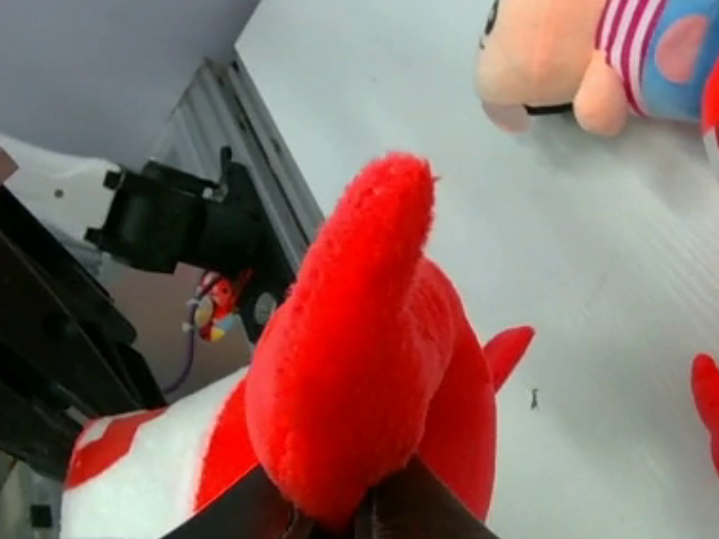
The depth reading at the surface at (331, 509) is 10 cm.
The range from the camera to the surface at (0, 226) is 24 cm.
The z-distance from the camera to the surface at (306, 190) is 67 cm.
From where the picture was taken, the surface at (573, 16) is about 38 cm away.
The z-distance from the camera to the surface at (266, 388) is 10 cm.
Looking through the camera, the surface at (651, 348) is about 39 cm away.
